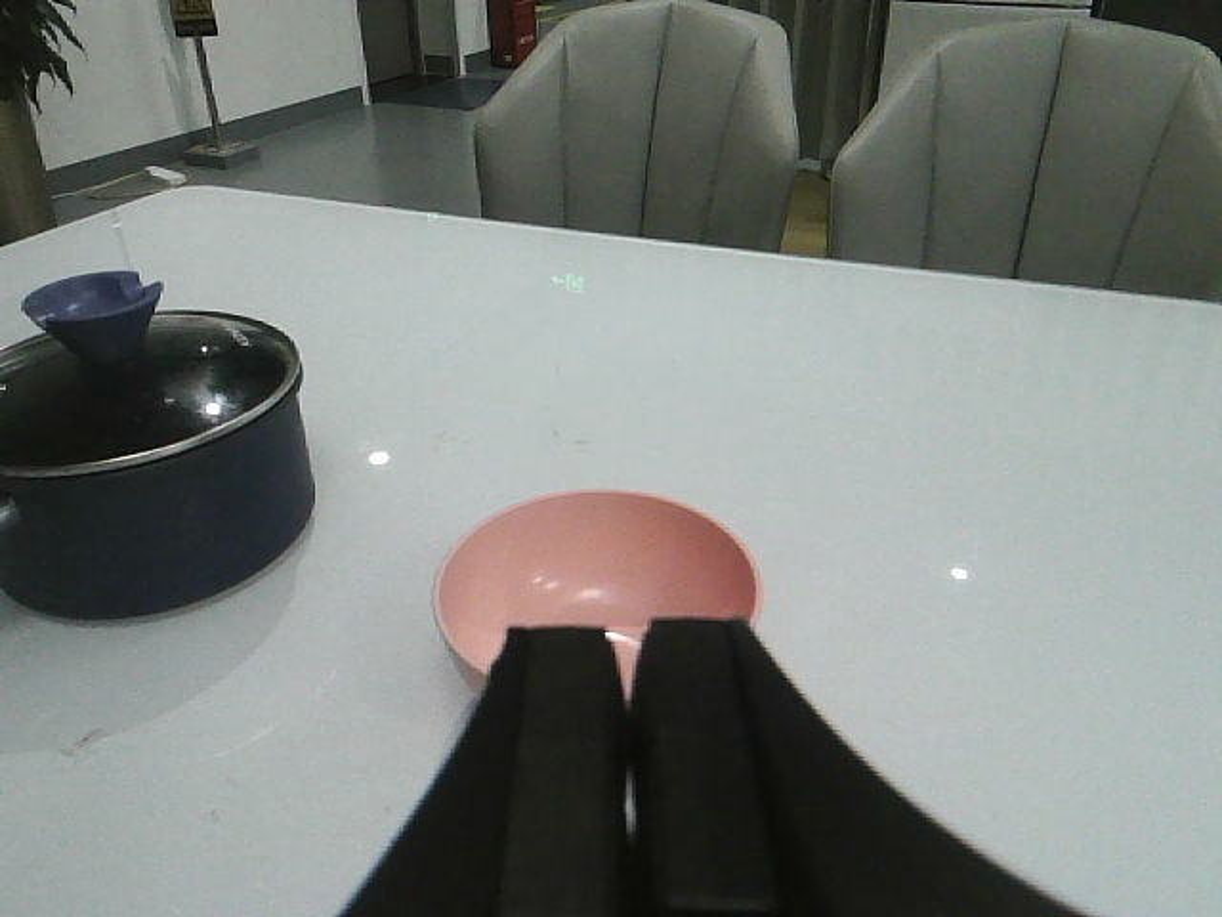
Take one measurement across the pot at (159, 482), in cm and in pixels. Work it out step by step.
Actual size ~ 15.6 cm
Opposite edges: (157, 285), (157, 610)
Size in the image = 610 - 285 = 325 px
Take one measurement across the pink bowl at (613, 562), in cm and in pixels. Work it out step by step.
Actual size ~ 13.3 cm
Opposite edges: (440, 576), (760, 597)
Size in the image = sqrt((760 - 440)**2 + (597 - 576)**2) = 321 px
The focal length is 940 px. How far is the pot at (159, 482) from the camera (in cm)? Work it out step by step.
Distance from the camera = focal length * actual size / size in the image = 940 * 15.6 / 325 = 45.1 cm
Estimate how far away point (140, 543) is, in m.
0.432
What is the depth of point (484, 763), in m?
0.083
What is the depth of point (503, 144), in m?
1.340
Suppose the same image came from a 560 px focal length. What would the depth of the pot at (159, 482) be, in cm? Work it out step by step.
Distance from the camera = focal length * actual size / size in the image = 560 * 15.6 / 325 = 26.9 cm
